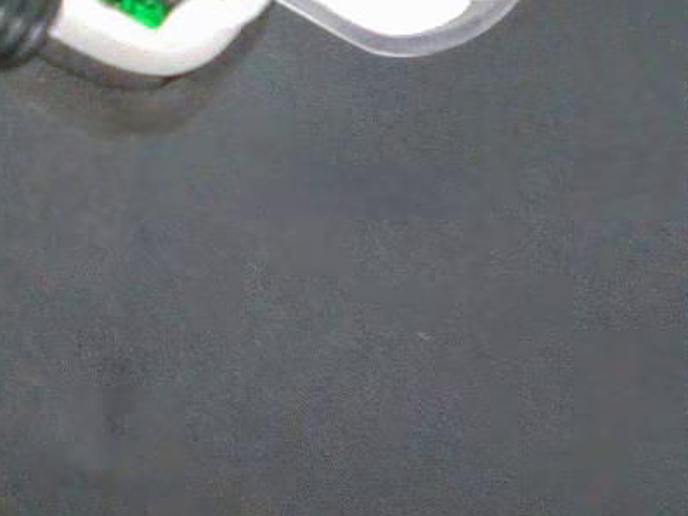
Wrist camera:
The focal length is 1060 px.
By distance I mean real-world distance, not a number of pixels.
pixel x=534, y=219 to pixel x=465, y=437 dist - 7 centimeters
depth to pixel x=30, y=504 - 21 centimeters
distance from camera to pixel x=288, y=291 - 25 centimeters
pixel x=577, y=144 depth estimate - 30 centimeters
